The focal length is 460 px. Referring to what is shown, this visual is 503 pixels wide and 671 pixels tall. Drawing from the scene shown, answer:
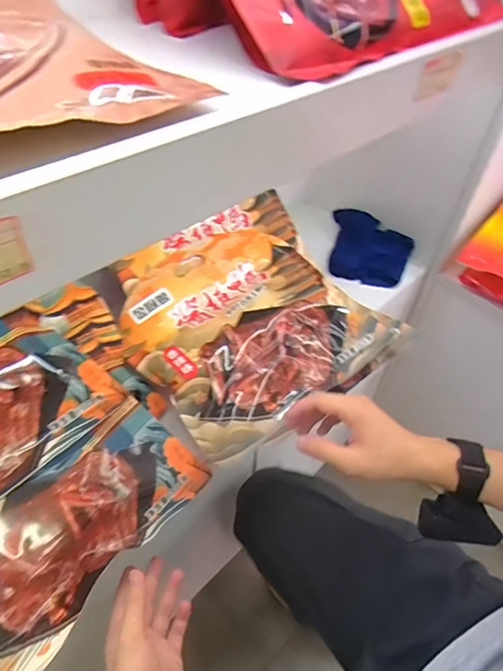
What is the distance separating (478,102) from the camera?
2.311 feet

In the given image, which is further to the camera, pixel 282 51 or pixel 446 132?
pixel 446 132

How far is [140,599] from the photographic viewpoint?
43.3cm

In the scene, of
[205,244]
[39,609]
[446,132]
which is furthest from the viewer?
[446,132]

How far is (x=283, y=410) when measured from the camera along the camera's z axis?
576 mm

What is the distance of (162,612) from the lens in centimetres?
50.1

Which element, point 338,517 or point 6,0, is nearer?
point 6,0

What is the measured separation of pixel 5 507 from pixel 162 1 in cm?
52.4

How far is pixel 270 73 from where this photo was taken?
40.4cm

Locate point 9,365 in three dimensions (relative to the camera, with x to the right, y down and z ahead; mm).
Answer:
(-251, 31, 480)

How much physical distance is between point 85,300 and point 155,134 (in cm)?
35.7

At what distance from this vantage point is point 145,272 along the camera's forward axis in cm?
65.8

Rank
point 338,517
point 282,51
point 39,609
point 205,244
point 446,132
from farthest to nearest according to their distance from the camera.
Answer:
1. point 446,132
2. point 205,244
3. point 338,517
4. point 39,609
5. point 282,51

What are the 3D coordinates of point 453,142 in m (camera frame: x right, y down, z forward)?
(0.346, -0.330, 0.793)

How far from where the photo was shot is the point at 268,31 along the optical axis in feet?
1.284

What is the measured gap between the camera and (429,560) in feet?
1.669

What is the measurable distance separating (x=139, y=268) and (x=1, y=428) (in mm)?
279

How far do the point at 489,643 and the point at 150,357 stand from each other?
464 mm

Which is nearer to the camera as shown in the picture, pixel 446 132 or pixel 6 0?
pixel 6 0

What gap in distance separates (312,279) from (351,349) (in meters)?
0.126

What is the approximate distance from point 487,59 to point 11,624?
2.826 feet

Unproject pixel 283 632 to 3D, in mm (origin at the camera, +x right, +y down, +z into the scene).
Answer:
(70, 636, 994)

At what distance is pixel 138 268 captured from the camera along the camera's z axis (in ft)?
2.141
